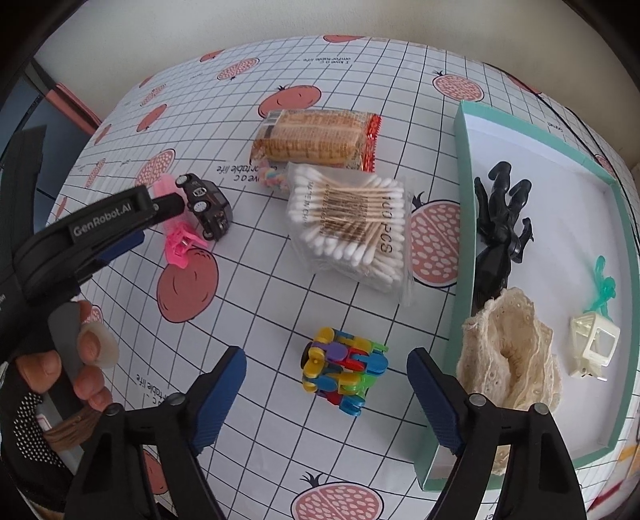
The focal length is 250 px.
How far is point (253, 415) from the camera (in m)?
0.15
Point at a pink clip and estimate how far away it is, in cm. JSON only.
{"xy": [181, 235], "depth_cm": 16.6}
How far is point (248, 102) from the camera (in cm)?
22.7
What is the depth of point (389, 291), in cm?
14.3
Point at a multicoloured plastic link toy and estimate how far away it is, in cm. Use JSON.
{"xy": [341, 365], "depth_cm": 11.8}
